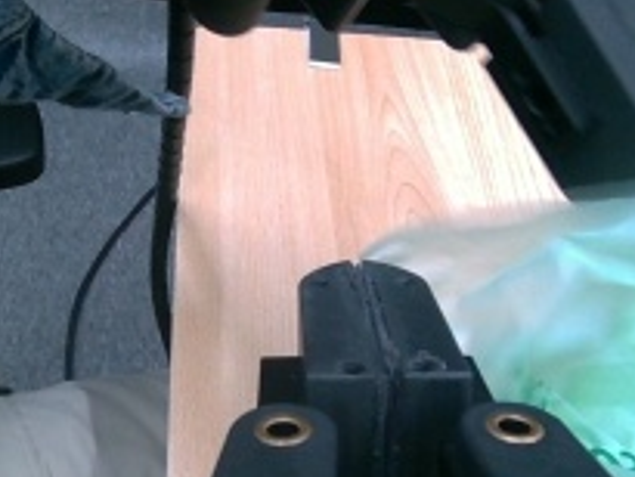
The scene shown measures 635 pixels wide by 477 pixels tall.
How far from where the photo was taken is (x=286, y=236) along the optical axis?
0.355 metres

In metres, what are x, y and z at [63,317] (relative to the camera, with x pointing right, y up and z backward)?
(-0.393, -0.122, -1.026)

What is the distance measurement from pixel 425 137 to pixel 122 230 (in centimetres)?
82.2

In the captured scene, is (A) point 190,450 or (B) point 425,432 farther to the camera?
(A) point 190,450

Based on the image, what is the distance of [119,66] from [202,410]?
4.061 ft

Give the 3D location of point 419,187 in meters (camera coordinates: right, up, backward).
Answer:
(0.059, 0.029, -0.394)

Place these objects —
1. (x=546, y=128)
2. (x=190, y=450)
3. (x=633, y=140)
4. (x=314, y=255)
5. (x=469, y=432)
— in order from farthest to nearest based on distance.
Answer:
(x=314, y=255) > (x=190, y=450) > (x=546, y=128) > (x=633, y=140) > (x=469, y=432)

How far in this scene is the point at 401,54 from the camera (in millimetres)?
475

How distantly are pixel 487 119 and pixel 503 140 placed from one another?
21 mm

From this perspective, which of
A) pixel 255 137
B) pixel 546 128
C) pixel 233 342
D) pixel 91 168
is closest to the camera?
pixel 546 128

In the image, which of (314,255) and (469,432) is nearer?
(469,432)

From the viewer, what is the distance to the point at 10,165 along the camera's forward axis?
0.347 m

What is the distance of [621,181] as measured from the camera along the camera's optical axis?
0.367ft

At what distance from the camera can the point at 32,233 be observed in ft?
3.640

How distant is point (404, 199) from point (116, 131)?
101.7 centimetres

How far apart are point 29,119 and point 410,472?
1.120 ft

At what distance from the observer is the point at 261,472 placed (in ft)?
0.209

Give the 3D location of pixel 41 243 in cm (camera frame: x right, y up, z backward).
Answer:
(-45.6, -0.8, -110.1)

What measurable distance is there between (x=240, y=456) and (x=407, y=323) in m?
0.036

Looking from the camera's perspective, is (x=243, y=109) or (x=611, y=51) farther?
(x=243, y=109)

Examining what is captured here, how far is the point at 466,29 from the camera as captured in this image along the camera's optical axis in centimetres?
12.6

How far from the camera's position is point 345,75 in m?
0.450

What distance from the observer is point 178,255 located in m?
0.337
